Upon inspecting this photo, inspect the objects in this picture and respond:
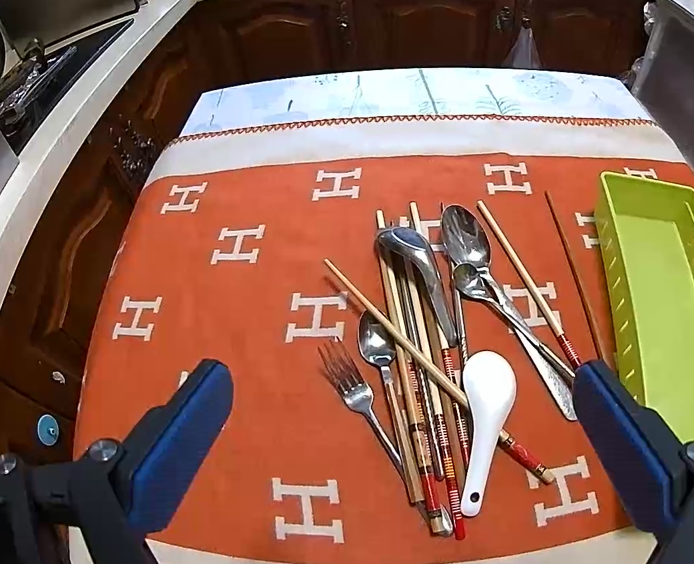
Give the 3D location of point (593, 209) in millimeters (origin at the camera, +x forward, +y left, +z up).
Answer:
(347, -242, 68)

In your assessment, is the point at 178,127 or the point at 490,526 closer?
the point at 490,526

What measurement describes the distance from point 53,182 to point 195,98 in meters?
0.489

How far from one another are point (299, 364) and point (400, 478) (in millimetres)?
111

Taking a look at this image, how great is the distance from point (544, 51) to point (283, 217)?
31.76 inches

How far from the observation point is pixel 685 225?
304 millimetres

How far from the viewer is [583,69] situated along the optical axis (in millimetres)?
799

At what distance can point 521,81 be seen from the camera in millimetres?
488

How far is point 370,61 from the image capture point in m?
0.836

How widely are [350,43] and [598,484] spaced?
90.1cm

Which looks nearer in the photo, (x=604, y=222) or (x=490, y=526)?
(x=490, y=526)

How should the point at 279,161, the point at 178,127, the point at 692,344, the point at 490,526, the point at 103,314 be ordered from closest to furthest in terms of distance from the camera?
the point at 490,526
the point at 692,344
the point at 103,314
the point at 279,161
the point at 178,127

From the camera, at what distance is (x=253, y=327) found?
1.071 feet

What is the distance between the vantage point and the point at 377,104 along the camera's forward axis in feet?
1.573

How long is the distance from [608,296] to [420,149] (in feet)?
0.802

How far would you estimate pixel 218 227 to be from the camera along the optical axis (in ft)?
1.282

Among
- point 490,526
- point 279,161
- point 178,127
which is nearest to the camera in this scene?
point 490,526

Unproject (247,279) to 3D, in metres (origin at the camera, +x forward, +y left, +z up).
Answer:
(0.352, 0.087, 0.001)

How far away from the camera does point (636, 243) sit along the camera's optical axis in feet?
1.041

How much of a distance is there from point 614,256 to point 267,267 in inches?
11.67

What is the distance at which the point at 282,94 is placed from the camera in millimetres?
522

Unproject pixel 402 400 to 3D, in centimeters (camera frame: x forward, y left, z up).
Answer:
(27.7, -3.7, -8.3)

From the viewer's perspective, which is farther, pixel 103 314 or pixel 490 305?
pixel 103 314
